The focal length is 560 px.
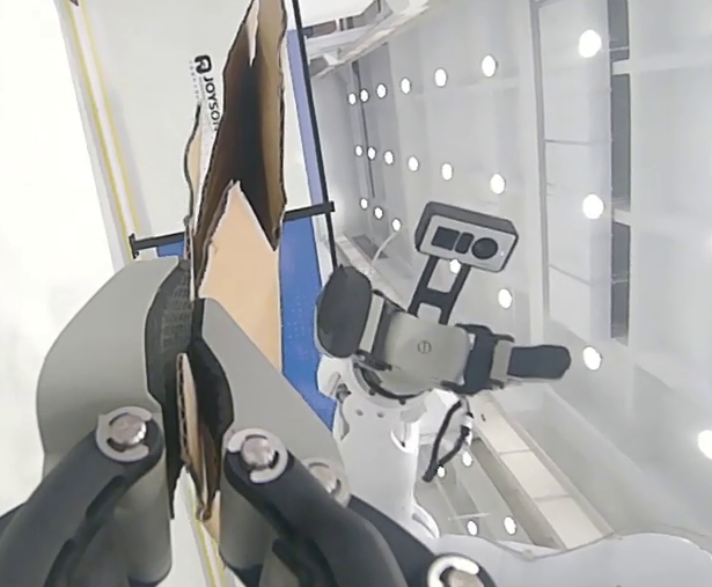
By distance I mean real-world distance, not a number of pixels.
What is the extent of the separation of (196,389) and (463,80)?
23.870 feet

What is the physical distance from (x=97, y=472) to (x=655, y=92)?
5.457 m

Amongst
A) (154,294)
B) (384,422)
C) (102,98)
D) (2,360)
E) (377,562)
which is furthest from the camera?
(102,98)

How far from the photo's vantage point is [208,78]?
2866 millimetres

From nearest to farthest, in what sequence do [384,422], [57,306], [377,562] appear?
[377,562] < [57,306] < [384,422]

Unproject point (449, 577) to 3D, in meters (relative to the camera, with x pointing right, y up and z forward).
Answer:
(0.012, -0.038, 0.078)

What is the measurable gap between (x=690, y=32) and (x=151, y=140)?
3.830 m

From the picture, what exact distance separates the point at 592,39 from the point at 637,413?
10.584 ft

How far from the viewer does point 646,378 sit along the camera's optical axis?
213.98 inches

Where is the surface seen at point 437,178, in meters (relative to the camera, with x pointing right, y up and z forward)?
(1.008, 1.476, 7.731)

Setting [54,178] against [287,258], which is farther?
[287,258]

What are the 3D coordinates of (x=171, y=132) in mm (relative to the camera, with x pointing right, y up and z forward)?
(-977, 888, 2910)

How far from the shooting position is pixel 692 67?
4512 millimetres

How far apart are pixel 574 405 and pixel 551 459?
59.4 cm

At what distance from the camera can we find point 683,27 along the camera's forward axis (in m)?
4.490

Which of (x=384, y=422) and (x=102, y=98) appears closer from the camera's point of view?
(x=384, y=422)

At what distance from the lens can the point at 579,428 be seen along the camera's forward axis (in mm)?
6105

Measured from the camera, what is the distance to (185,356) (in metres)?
0.117

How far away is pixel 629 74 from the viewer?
496.9cm

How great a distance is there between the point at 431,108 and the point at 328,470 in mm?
7788

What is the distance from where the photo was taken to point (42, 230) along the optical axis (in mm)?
439

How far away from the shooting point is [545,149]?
236.70 inches

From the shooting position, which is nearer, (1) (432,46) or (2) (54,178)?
(2) (54,178)
